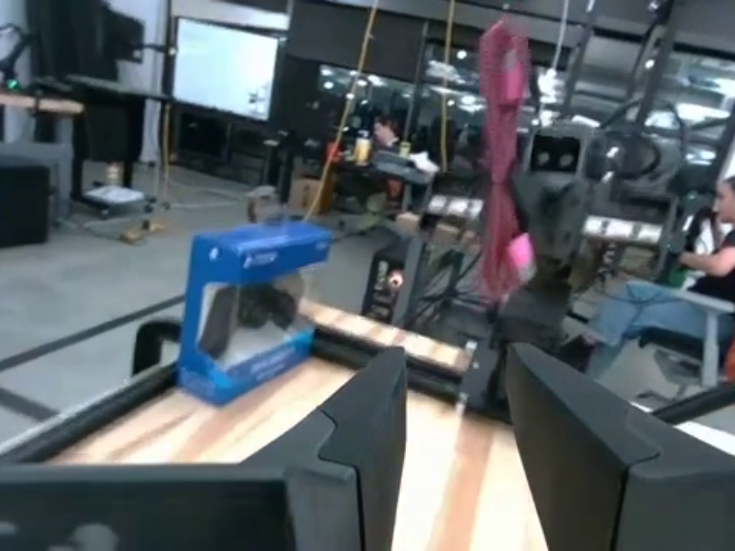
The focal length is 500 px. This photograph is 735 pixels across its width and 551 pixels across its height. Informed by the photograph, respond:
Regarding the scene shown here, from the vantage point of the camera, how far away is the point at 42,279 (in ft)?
8.67

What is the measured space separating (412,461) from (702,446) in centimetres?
49.8

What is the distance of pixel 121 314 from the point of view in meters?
2.44

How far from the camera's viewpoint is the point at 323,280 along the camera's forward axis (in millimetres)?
3343

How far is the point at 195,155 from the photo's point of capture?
16.969 ft

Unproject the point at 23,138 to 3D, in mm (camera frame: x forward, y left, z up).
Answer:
(3349, 2183, 874)

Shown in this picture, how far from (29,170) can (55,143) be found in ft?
1.75

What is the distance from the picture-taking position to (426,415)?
2.015 feet

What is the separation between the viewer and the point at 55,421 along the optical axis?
1.532ft

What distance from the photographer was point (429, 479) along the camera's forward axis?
499mm

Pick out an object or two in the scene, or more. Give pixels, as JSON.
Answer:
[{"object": "cable", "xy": [503, 153]}]

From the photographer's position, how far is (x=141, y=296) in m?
2.69

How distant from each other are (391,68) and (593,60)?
1646 mm

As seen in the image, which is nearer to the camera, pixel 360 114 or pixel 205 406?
pixel 205 406

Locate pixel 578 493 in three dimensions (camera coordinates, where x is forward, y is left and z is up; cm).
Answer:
(6.9, -3.1, -3.2)

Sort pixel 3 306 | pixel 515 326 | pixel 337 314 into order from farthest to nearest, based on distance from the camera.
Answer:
pixel 3 306, pixel 337 314, pixel 515 326

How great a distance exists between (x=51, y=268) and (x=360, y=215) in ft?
7.50

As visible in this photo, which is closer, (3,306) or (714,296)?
(714,296)
